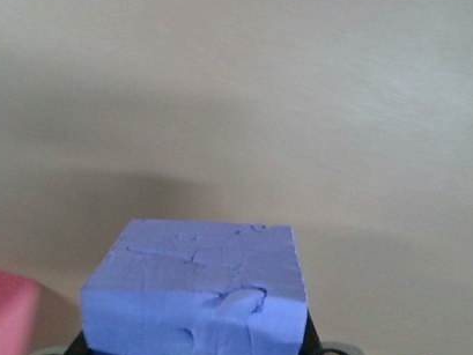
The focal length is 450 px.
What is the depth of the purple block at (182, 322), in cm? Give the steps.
Real size ≈ 6.0 cm
Endpoints: (83, 322), (305, 322)
Size in the image = 305 - 83 = 222 px
Distance from the camera = focal length × real size / size in the image = 450 × 6.0 / 222 = 12.2 cm
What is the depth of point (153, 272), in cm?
13.1
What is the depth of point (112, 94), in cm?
26.6
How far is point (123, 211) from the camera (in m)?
0.28
